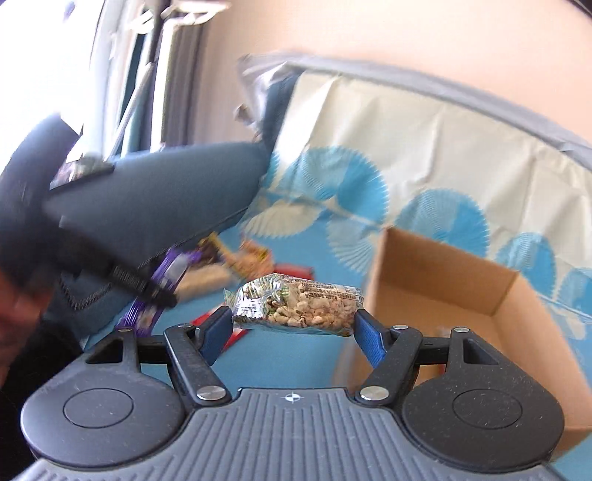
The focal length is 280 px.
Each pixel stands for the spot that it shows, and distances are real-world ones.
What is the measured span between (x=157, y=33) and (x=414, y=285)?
95.4 centimetres

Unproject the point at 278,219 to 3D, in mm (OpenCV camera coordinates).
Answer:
(-32, -63, 613)

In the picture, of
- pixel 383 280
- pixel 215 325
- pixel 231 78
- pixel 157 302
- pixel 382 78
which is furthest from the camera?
pixel 231 78

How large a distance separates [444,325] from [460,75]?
2.567 ft

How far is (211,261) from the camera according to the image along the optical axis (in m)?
0.446

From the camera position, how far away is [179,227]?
0.436m

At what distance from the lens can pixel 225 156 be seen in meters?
0.585

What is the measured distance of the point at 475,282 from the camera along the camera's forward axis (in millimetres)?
414

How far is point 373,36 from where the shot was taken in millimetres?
687

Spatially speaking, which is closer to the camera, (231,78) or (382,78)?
(382,78)

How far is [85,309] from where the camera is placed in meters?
0.257

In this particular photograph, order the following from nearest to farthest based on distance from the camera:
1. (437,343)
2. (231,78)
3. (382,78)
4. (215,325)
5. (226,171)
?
(437,343) → (215,325) → (226,171) → (382,78) → (231,78)

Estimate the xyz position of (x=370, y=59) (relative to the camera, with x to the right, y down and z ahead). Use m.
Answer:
(0.251, -0.616, 0.725)

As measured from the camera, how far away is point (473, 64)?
60.7 cm

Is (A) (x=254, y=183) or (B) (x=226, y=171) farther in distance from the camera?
(A) (x=254, y=183)

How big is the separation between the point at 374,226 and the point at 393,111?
31.5cm

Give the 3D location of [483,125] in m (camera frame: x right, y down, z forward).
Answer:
(0.514, -0.331, 0.567)

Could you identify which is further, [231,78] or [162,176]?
[231,78]

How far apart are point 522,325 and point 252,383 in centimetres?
41.4

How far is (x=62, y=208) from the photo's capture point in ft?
0.774

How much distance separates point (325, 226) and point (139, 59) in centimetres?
82.7

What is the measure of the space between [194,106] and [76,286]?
0.981 meters

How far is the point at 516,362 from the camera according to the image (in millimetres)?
296
